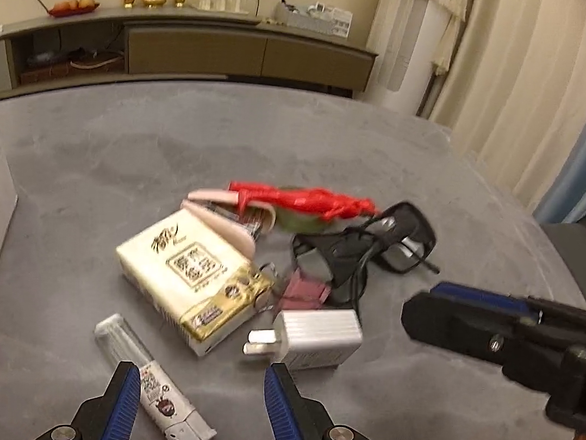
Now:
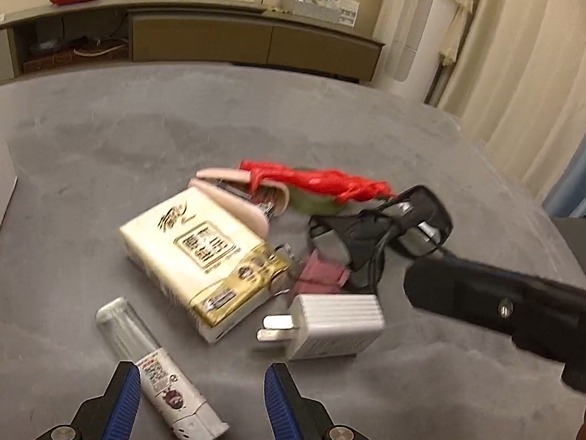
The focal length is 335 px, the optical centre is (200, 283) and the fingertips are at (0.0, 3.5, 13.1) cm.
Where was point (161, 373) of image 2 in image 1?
[154, 384]
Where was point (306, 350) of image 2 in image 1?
[288, 362]
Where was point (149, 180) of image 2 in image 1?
[144, 200]
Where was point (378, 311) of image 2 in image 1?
[357, 325]
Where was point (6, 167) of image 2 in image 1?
[7, 188]
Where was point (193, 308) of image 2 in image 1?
[183, 324]
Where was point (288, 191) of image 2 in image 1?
[275, 211]
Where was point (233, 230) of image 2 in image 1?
[221, 250]
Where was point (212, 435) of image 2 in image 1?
out of view
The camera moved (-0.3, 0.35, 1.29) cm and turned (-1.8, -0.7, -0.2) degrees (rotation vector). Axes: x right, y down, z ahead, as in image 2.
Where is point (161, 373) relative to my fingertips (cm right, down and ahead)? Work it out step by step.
Match in image 1: (154, 384)
Lens distortion: small
With the camera's turn undone = (154, 384) rotated by (1.8, 0.7, 0.2) degrees = (158, 372)
Disparity in x = 158 - 161 = -3 px, too small to triangulate
Depth by eye: about 14.0 cm
Right of the camera: about -1.7 cm
Down from the camera: about 3.9 cm
From the fingertips = (right, down, depth) - fingertips = (-1.7, 3.9, 14.0) - (0.0, 3.5, 13.1) = (-1.7, 0.4, 0.9) cm
Between the fingers? maybe
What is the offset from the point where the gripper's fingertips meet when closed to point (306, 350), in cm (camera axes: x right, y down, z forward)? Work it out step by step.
Match in image 1: (288, 362)
Lens distortion: too large to triangulate
Depth by eye: about 14.6 cm
Right of the camera: about 4.9 cm
Down from the camera: about 3.1 cm
From the fingertips = (right, down, depth) - fingertips = (4.9, 3.1, 14.6) - (0.0, 3.5, 13.1) = (4.9, -0.4, 1.5) cm
Between the fingers? no
